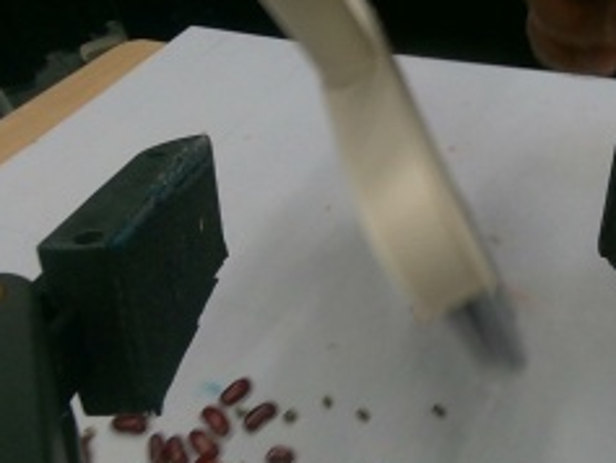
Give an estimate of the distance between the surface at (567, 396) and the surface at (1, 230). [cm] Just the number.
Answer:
35.8
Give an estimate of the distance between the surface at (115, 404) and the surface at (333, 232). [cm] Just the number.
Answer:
25.8
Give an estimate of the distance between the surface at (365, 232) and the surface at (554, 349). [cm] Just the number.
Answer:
12.6
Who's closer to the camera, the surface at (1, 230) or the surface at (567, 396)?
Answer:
surface at (567, 396)
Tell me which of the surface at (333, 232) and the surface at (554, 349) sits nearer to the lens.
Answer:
surface at (554, 349)
